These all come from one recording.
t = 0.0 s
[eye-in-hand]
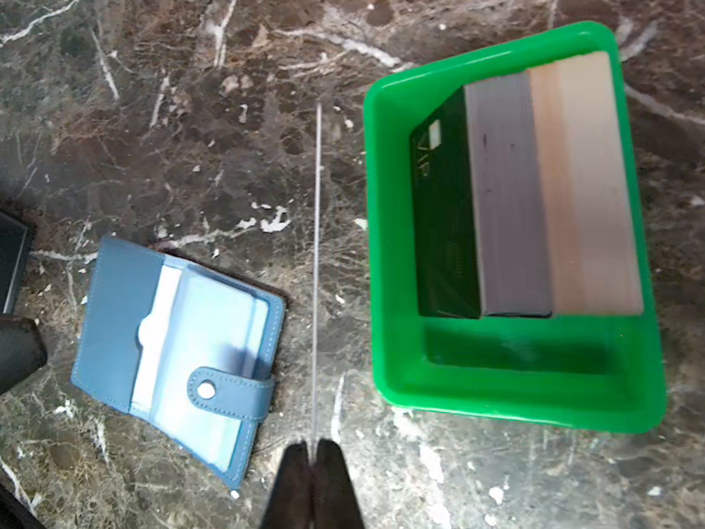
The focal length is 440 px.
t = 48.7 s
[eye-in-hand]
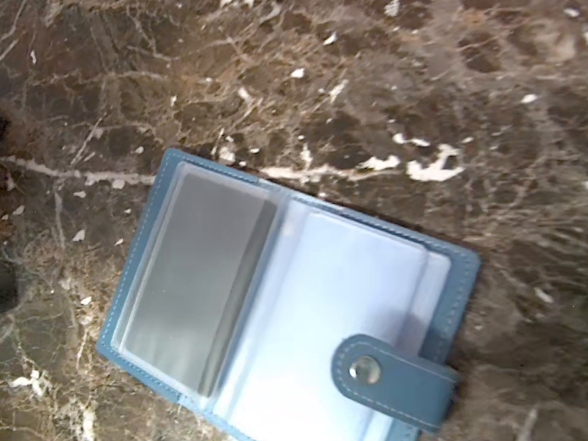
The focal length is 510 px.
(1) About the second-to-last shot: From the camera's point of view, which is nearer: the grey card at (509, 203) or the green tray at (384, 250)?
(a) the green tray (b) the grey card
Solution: (b)
